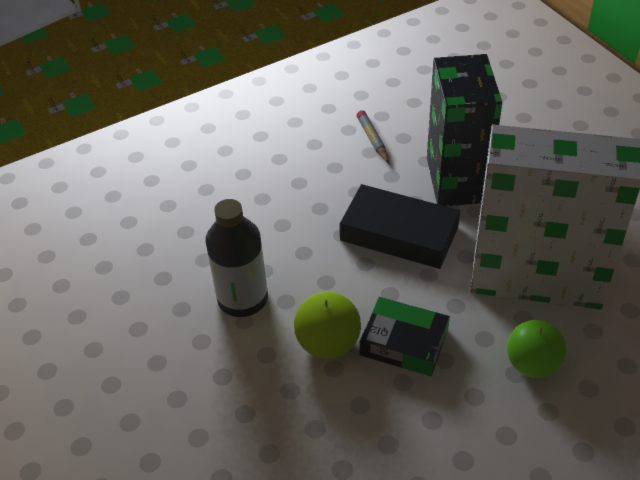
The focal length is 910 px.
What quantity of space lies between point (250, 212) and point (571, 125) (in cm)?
46.9

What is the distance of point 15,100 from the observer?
248.4cm

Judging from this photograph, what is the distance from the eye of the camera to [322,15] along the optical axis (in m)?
2.697

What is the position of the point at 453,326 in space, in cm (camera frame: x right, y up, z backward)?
(15.4, -10.0, -104.8)

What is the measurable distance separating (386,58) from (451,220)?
379 millimetres

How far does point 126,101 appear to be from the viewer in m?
2.463

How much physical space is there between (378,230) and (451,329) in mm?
154

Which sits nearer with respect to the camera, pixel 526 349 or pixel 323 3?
pixel 526 349

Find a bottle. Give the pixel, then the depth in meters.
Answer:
(236, 261), 0.995 meters

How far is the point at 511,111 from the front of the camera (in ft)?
4.255

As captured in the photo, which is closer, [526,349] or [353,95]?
[526,349]

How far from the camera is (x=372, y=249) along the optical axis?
3.708 ft

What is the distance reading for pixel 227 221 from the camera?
3.180 feet

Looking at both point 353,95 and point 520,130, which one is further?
point 353,95

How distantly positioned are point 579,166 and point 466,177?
238 millimetres

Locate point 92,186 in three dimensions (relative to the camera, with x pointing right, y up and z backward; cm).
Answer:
(-30.8, 7.2, -122.7)

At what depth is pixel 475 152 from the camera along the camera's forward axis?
1.108 metres

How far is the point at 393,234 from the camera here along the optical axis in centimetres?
110.4
